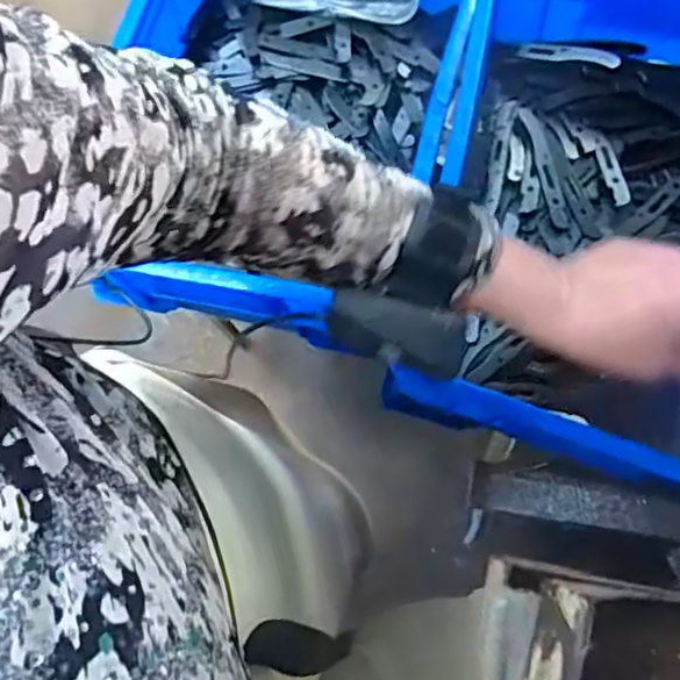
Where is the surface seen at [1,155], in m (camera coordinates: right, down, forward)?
(-0.085, -0.047, 0.161)

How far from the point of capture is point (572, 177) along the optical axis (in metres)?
0.598

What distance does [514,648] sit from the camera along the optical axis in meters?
0.452

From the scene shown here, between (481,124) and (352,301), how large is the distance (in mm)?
361

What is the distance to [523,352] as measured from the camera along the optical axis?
0.571 metres

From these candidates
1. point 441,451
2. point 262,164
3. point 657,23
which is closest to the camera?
point 262,164

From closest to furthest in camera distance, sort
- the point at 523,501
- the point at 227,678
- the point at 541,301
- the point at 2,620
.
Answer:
the point at 2,620 → the point at 227,678 → the point at 541,301 → the point at 523,501

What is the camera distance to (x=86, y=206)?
0.195 meters

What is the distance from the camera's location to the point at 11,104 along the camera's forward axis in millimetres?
166

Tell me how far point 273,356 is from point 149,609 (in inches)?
43.10

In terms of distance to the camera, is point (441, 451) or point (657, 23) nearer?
point (657, 23)

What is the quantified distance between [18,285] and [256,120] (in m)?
0.160

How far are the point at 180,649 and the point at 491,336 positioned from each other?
43.4cm

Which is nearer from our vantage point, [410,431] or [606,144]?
[606,144]

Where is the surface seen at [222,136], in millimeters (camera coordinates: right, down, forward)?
(-51, -89, 279)

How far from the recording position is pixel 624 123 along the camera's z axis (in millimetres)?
614

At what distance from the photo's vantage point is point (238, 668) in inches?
8.09

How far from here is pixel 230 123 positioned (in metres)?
0.285

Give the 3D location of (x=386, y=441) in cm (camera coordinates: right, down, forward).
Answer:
(8.7, 18.7, 123.5)

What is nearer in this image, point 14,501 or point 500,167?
point 14,501

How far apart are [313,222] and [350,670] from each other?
39.8 cm

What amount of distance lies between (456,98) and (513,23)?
0.548 ft

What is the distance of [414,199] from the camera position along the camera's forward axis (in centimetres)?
32.9
